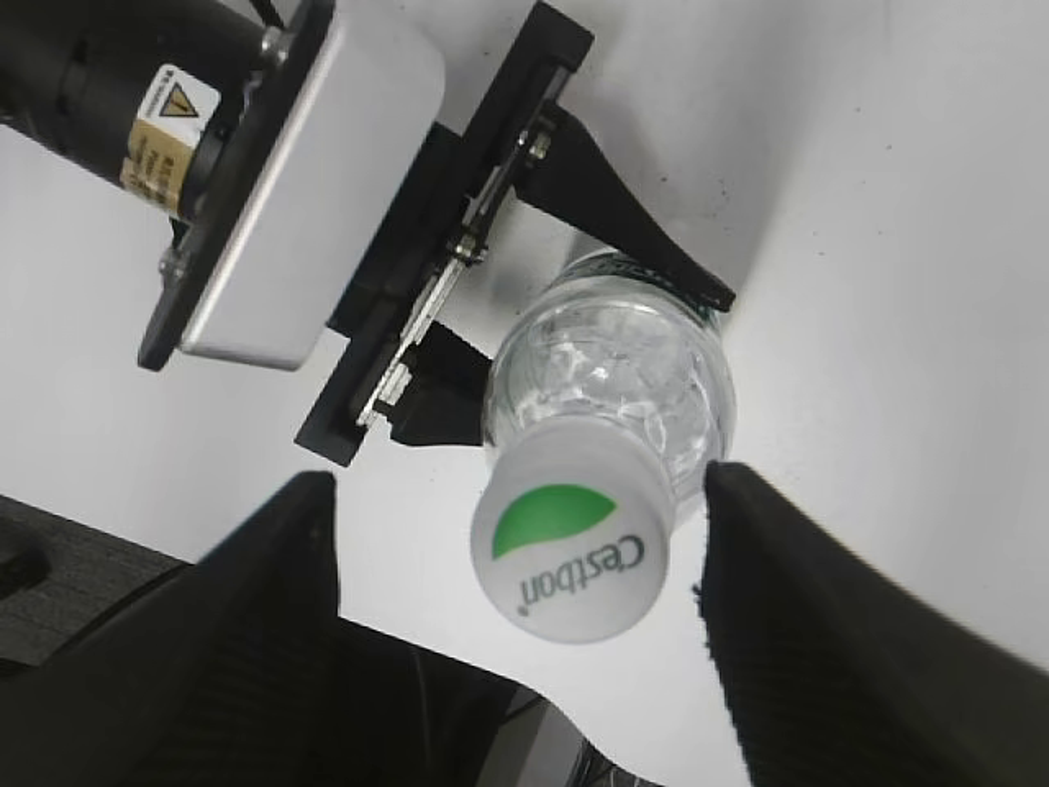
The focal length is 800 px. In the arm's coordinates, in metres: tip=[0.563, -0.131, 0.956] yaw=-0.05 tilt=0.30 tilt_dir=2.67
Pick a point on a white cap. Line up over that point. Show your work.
White cap: pixel (574, 520)
Spot straight below the gripper: (521, 531)
Gap right in the image ≈ 0.009 m
Gap up in the image ≈ 0.004 m
Image right, in the arm's axes = (cos(yaw), sin(yaw)) = (cos(-0.05), sin(-0.05)) = (0.999, -0.050)
Image up, in the arm's axes = (-sin(yaw), cos(yaw)) = (0.050, 0.999)
Move = gap right × image right + gap up × image up = 0.009 × (0.999, -0.050) + 0.004 × (0.050, 0.999) = (0.009, 0.004) m
Target = tip + move = (0.563, -0.131) + (0.009, 0.004) = (0.572, -0.127) m
Length of the move = √(0.009² + 0.004²) = 0.010 m
Lined up already (within 0.02 m)? 0.010 < 0.02, so yes
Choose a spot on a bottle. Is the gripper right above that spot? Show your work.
Bottle: pixel (610, 402)
Spot straight below the gripper: (521, 531)
Gap right in the image ≈ 0.007 m
Gap up in the image ≈ 0.005 m
Image right, in the arm's axes = (cos(yaw), sin(yaw)) = (cos(-0.05), sin(-0.05)) = (0.999, -0.050)
Image up, in the arm's axes = (-sin(yaw), cos(yaw)) = (0.050, 0.999)
Move = gap right × image right + gap up × image up = 0.007 × (0.999, -0.050) + 0.005 × (0.050, 0.999) = (0.007, 0.005) m
Target = tip + move = (0.563, -0.131) + (0.007, 0.005) = (0.570, -0.126) m
Length of the move = √(0.007² + 0.005²) = 0.009 m
Lined up (within 0.02 m)? 0.009 < 0.02, so yes
